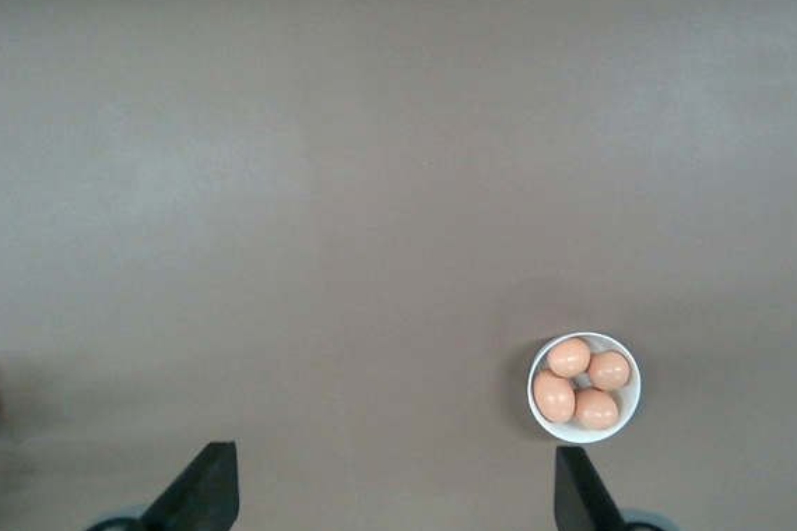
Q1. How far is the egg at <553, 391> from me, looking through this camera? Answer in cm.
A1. ~56.1 centimetres

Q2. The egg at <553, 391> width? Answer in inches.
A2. ~1.6 inches

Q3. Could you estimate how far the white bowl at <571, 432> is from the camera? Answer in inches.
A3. ~22.2 inches

